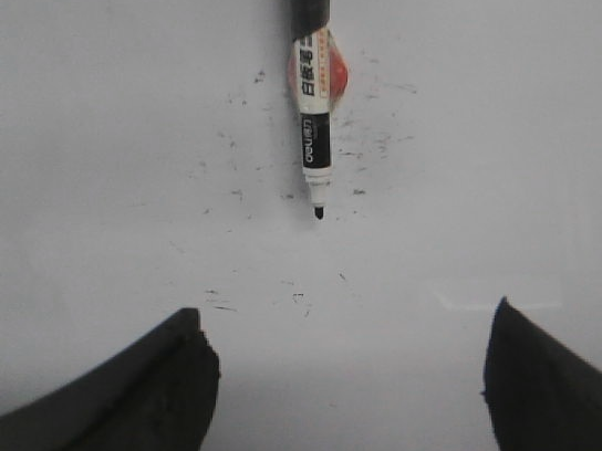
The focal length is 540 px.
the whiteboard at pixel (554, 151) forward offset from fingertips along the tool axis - 192 mm
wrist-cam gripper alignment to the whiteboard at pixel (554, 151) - 111 mm right and 6 mm up
